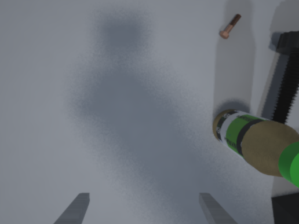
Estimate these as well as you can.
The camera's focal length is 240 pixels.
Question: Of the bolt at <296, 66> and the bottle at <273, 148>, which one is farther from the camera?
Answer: The bolt.

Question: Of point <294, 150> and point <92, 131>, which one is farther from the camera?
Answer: Point <92, 131>.

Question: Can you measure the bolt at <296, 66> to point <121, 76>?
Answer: 7.4 inches.

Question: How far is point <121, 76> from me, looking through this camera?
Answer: 11.0 inches.

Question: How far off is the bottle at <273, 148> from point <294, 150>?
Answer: 0.7 inches.

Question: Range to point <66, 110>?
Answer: 11.1 inches.

